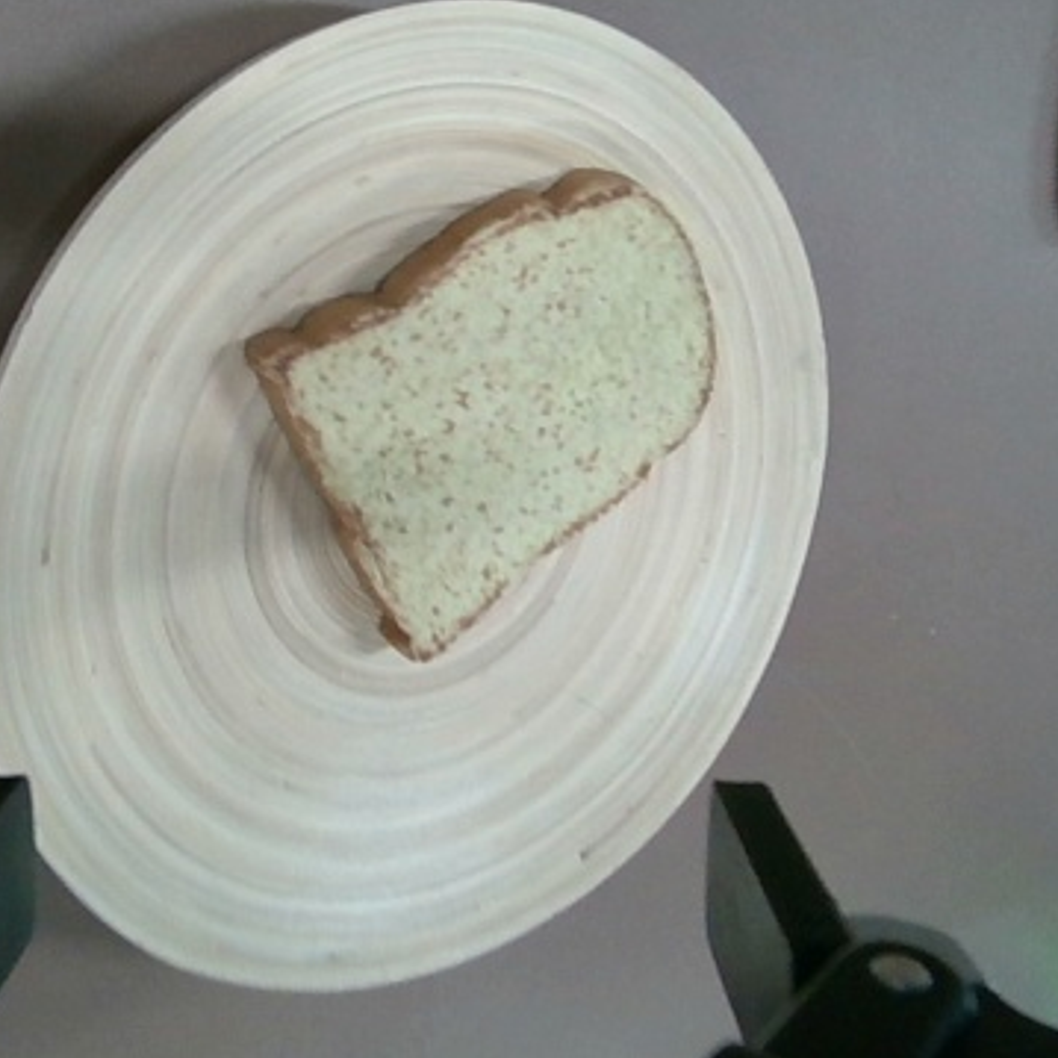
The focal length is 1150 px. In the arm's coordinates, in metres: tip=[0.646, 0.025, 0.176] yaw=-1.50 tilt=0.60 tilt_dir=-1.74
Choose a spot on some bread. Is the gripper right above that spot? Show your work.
Bread: at (470, 411)
Where the gripper would land: (66, 559)
Offset right in the picture ~ 0.121 m
Offset up in the picture ~ 0.022 m
Picture right, in the arm's axes = (cos(yaw), sin(yaw)) = (cos(-1.50), sin(-1.50)) = (0.071, -0.997)
Picture up, in the arm's axes = (-sin(yaw), cos(yaw)) = (0.997, 0.071)
Move = offset right * picture right + offset up * picture up = 0.121 * (0.071, -0.997) + 0.022 * (0.997, 0.071) = (0.031, -0.119) m
Target = tip + move = (0.646, 0.025) + (0.031, -0.119) = (0.677, -0.094) m
Length of the move = sqrt(0.031**2 + (-0.119)**2) = 0.123 m
Lined up (within 0.02 m)? 0.123 >= 0.02, so no
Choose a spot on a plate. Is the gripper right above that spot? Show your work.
Plate: at (287, 803)
Where the gripper would land: (66, 559)
Offset right in the picture ~ 0.061 m
Offset up in the picture ~ -0.097 m
Picture right, in the arm's axes = (cos(yaw), sin(yaw)) = (cos(-1.50), sin(-1.50)) = (0.071, -0.997)
Picture up, in the arm's axes = (-sin(yaw), cos(yaw)) = (0.997, 0.071)
Move = offset right * picture right + offset up * picture up = 0.061 * (0.071, -0.997) + (-0.097) * (0.997, 0.071) = (-0.092, -0.068) m
Target = tip + move = (0.646, 0.025) + (-0.092, -0.068) = (0.554, -0.043) m
Length of the move = sqrt((-0.092)**2 + (-0.068)**2) = 0.114 m
Lined up (within 0.02 m)? 0.114 >= 0.02, so no
